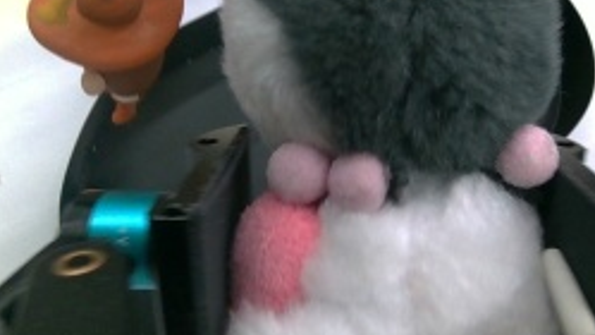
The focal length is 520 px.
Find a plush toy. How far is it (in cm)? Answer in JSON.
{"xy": [390, 17], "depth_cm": 7.2}
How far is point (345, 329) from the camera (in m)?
0.076
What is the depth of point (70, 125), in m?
0.240
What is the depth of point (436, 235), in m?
0.078
